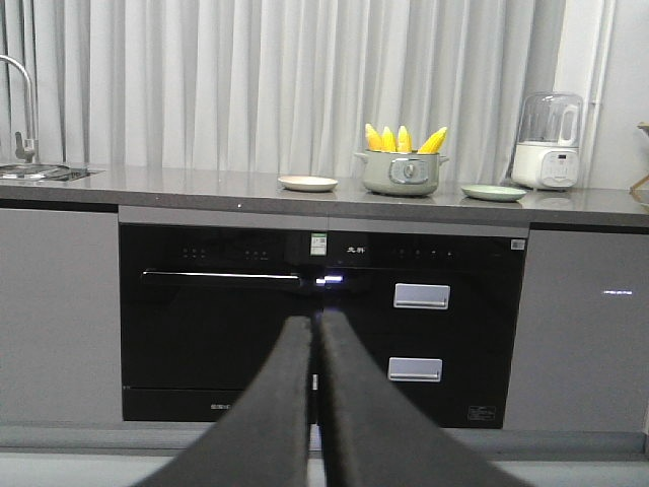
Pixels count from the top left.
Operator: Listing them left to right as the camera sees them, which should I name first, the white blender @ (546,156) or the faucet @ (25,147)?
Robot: the faucet
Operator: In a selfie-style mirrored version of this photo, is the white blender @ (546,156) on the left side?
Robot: yes
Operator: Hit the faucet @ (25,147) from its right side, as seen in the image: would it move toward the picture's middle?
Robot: no
